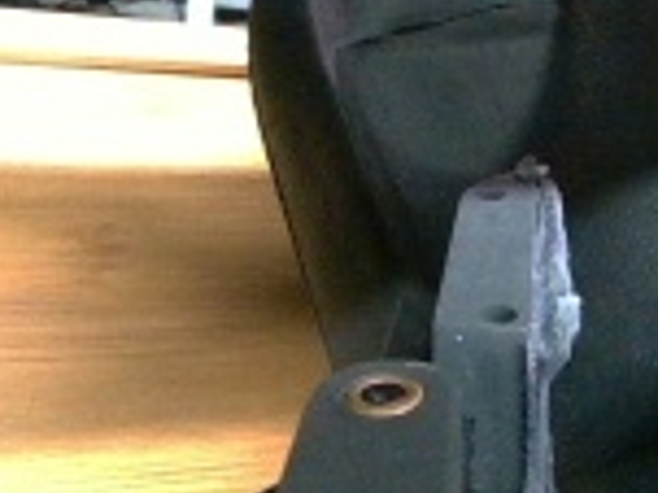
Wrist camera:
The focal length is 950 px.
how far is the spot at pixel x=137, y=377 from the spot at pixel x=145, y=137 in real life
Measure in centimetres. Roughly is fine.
~7 cm
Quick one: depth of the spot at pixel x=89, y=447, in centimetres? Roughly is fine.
~16 cm
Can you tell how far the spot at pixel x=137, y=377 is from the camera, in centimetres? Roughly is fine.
~17 cm
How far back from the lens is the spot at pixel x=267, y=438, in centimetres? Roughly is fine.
~16 cm
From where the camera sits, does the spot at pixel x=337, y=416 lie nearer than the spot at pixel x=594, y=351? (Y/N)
Y
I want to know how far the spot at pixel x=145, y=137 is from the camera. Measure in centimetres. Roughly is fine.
~23 cm
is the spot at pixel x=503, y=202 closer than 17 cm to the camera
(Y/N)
Y
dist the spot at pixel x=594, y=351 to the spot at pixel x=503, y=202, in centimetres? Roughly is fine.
~2 cm
